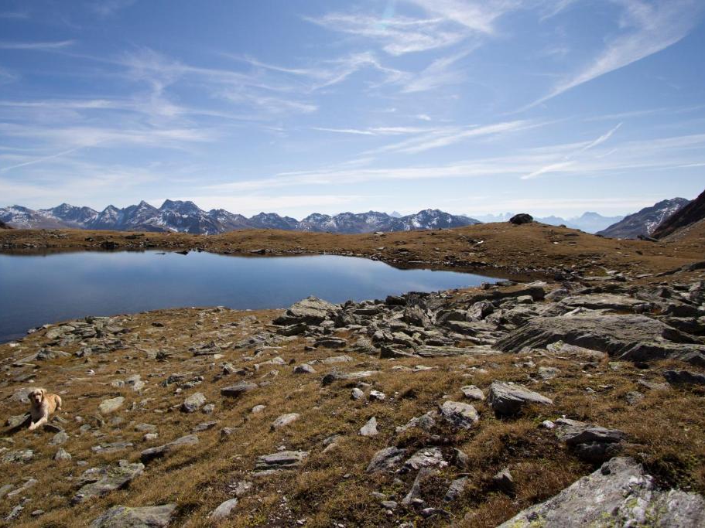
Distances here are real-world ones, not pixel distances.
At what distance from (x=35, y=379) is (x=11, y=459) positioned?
12.5m

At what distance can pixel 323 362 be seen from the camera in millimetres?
21194

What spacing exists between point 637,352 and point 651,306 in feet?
43.3

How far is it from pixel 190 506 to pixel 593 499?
9866mm

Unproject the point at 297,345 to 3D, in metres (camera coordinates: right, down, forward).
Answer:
(-4.01, 6.10, 26.61)

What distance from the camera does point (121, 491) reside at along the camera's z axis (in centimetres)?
1186

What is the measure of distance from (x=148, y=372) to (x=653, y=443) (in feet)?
88.2

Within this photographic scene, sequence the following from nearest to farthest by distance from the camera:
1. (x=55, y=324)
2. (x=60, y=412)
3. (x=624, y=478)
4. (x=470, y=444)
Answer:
(x=624, y=478)
(x=470, y=444)
(x=60, y=412)
(x=55, y=324)

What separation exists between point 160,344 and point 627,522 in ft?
114

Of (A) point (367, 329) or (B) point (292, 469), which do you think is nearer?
(B) point (292, 469)

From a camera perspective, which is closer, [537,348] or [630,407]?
[630,407]

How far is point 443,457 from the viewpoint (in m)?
9.68

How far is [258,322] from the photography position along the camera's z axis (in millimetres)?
39490

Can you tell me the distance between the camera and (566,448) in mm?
8772

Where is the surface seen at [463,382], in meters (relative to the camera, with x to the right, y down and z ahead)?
(4.25, 4.54, 13.70)

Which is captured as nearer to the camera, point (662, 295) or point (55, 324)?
point (662, 295)

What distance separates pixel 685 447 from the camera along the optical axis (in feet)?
25.1

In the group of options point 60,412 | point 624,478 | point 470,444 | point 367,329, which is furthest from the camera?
point 367,329

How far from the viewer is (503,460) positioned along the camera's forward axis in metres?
8.98

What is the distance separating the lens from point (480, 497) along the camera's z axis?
26.7 feet

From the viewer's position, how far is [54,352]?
3001 centimetres

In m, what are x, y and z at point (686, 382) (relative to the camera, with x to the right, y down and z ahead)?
(10.49, 3.75, 11.20)

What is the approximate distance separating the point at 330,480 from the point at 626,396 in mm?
9170
